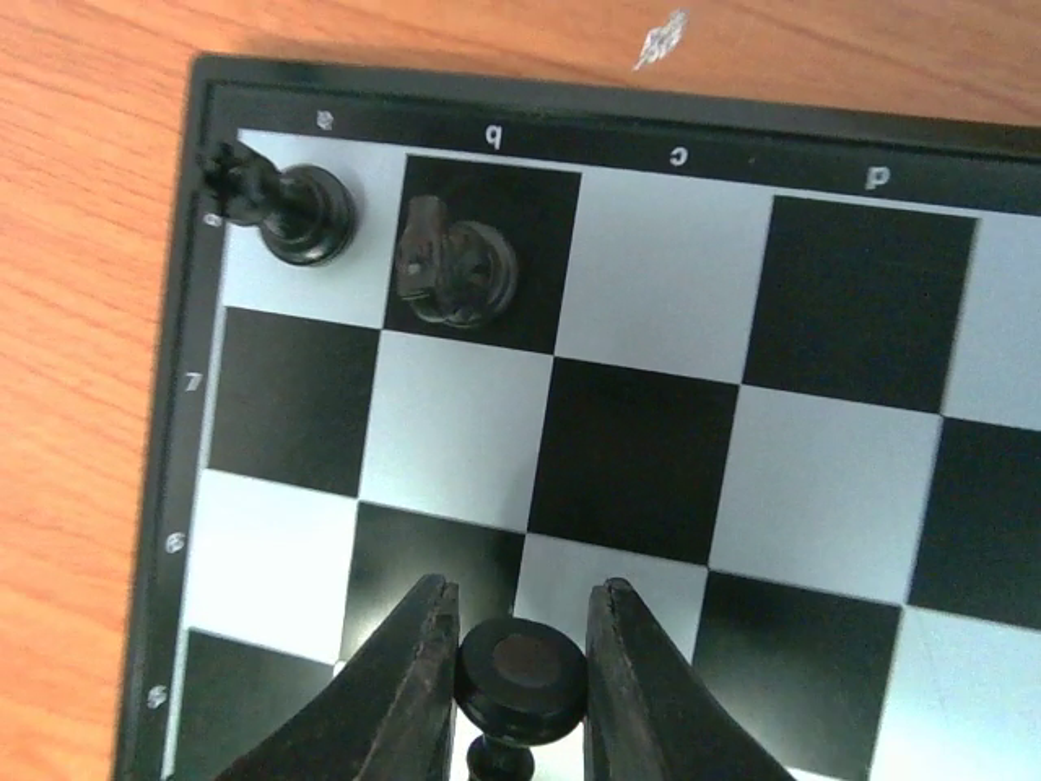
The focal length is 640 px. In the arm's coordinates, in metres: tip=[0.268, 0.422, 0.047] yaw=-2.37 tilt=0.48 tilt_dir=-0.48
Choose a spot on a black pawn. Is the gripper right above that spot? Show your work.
Black pawn: pixel (518, 667)
Where the gripper would land: (545, 570)
Gap right in the image ≈ 0.000 m
Gap up in the image ≈ -0.007 m
Image right, in the arm's axes = (cos(yaw), sin(yaw)) = (cos(-2.37), sin(-2.37)) = (-0.717, -0.697)
Image up, in the arm's axes = (-sin(yaw), cos(yaw)) = (0.697, -0.717)
Move = gap right × image right + gap up × image up = 0.000 × (-0.717, -0.697) + (-0.007) × (0.697, -0.717) = (-0.005, 0.005) m
Target = tip + move = (0.268, 0.422) + (-0.005, 0.005) = (0.263, 0.427) m
Length of the move = √((-0.005)² + 0.005²) = 0.007 m
Lined up (within 0.02 m)? 0.007 < 0.02, so yes
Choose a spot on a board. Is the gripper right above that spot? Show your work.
Board: pixel (750, 397)
Where the gripper would land: (545, 570)
Gap right in the image ≈ 0.035 m
Gap up in the image ≈ 0.030 m
Image right, in the arm's axes = (cos(yaw), sin(yaw)) = (cos(-2.37), sin(-2.37)) = (-0.717, -0.697)
Image up, in the arm's axes = (-sin(yaw), cos(yaw)) = (0.697, -0.717)
Move = gap right × image right + gap up × image up = 0.035 × (-0.717, -0.697) + 0.030 × (0.697, -0.717) = (-0.004, -0.046) m
Target = tip + move = (0.268, 0.422) + (-0.004, -0.046) = (0.264, 0.376) m
Length of the move = √((-0.004)² + (-0.046)²) = 0.046 m
Lined up (within 0.02 m)? 0.046 ≥ 0.02, so no
